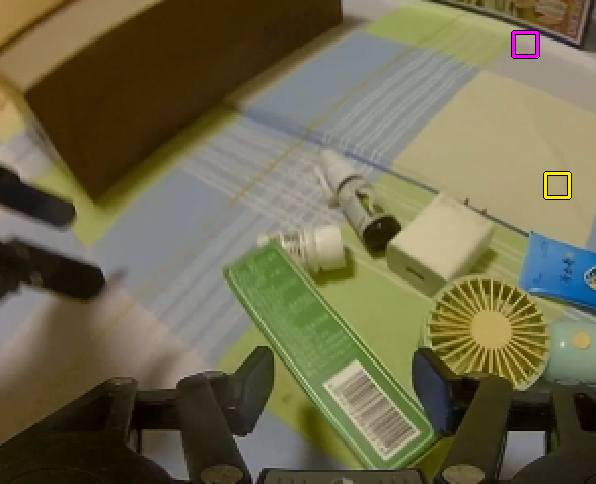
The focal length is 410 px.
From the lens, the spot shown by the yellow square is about 24.9cm away.
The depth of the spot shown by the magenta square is 36.6cm.
